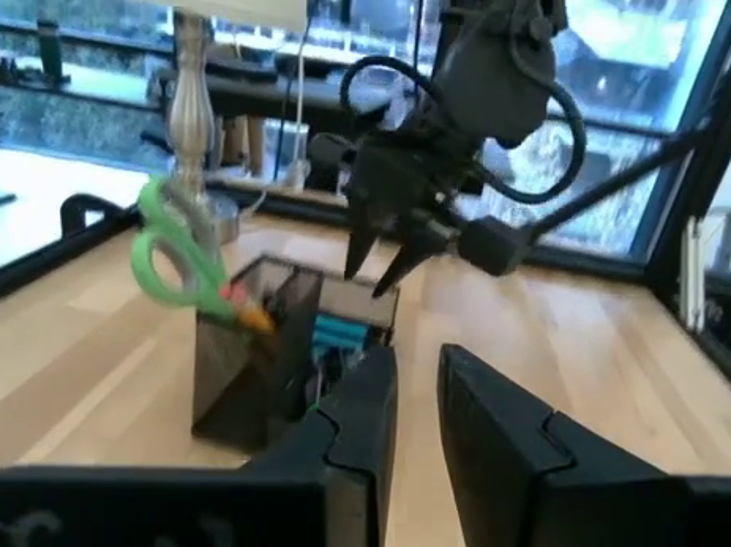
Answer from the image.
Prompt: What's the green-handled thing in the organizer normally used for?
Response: It's normally used for cutting things like paper or tape.

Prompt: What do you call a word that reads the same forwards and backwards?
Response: A palindrome

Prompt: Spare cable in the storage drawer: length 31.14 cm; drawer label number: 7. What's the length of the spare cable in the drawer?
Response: The spare cable is 31.14 cm long.

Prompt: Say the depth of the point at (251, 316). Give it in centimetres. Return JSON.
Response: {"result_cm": 29.8}

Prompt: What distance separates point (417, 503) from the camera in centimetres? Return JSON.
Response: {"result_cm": 32.1}

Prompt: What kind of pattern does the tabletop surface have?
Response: It has a wood pattern of lighter and darker strips.

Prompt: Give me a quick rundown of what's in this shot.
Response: A dark robot arm with a gripper is over a dark desk organizer holding green-handled scissors on a wooden table, with big windows behind and another gripper's jaws in the foreground.

